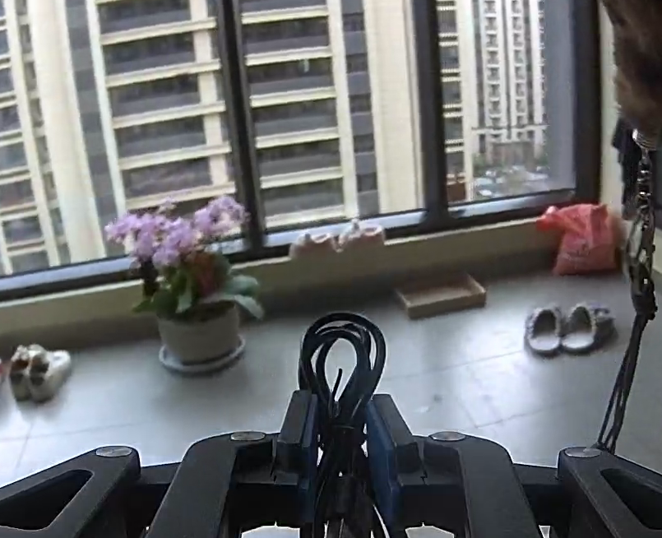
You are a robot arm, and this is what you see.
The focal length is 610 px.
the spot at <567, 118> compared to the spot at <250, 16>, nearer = spot at <250, 16>
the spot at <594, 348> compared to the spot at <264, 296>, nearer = spot at <594, 348>
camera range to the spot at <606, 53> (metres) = 2.14
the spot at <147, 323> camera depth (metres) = 2.12
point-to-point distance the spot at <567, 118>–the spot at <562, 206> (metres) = 0.37
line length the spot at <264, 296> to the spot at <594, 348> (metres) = 1.14
